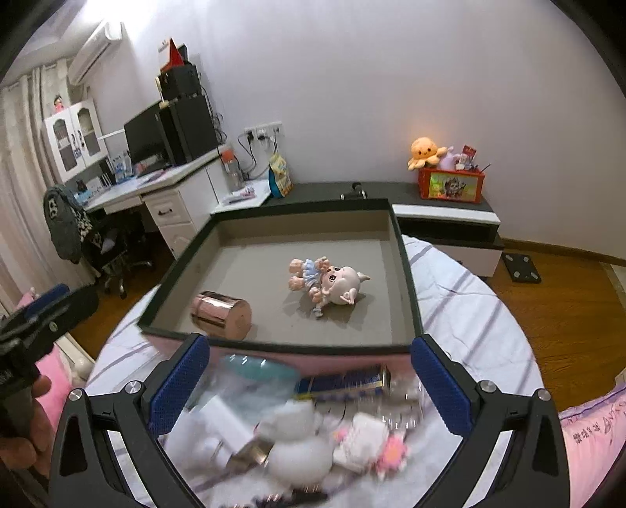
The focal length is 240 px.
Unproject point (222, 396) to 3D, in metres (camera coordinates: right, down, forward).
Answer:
(-0.072, 0.107, 0.171)

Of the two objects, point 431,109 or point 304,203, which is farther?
point 431,109

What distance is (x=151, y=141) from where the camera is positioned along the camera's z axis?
121.1cm

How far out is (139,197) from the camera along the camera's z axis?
3.462 ft

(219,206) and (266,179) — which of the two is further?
(266,179)

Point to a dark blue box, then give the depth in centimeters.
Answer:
[344, 381], 17.2 centimeters

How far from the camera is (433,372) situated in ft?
0.266

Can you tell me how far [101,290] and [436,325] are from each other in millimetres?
2489

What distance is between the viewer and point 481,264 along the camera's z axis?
3.200 ft

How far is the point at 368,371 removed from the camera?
16.8 cm

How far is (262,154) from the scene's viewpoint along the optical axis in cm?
130.9

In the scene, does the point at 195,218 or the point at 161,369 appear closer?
the point at 161,369

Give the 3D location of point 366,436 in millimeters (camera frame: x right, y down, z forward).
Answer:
(41, 118, 136)

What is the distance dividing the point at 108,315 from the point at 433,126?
2.478m

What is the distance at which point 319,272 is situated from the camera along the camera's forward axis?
253mm

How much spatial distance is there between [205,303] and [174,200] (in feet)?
3.390

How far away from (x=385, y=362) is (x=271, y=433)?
0.322 feet

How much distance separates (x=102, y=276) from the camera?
1.806m
